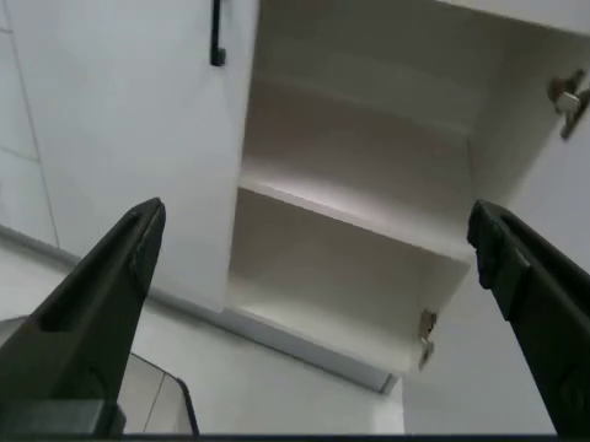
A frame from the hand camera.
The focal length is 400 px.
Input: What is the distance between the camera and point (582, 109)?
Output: That's 398mm.
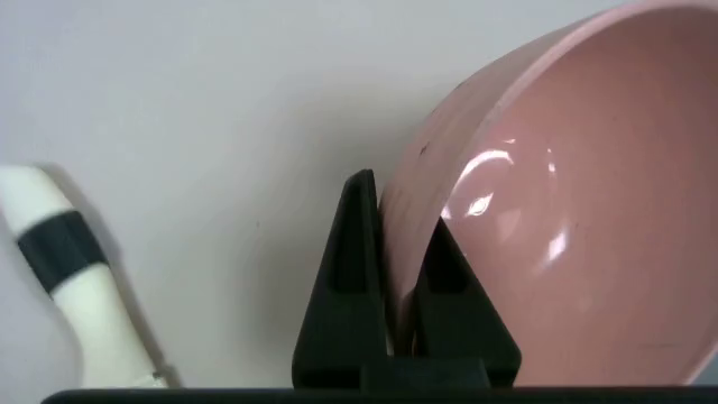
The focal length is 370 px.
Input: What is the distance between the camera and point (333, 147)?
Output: That's 216mm.
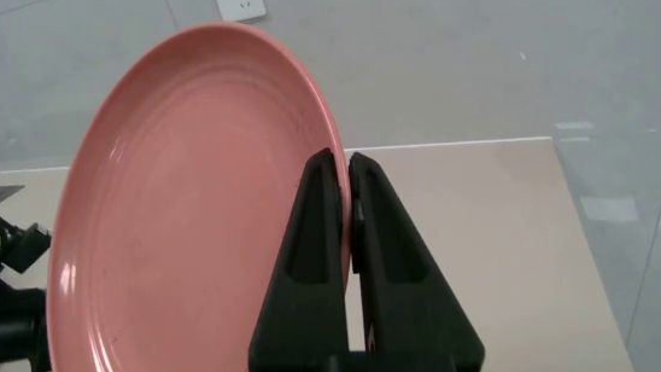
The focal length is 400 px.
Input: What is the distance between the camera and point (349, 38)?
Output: That's 638mm.
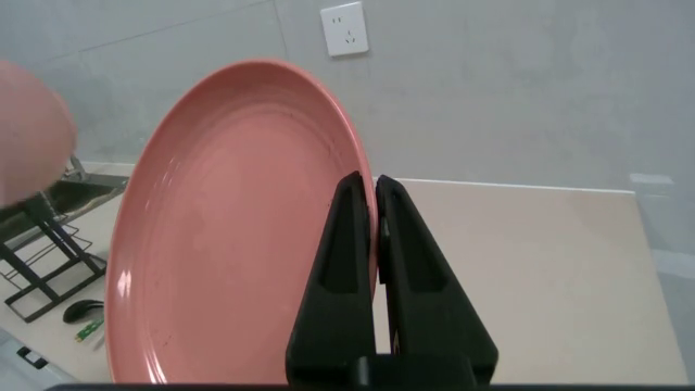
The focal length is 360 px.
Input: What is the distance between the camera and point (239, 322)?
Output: That's 158mm.
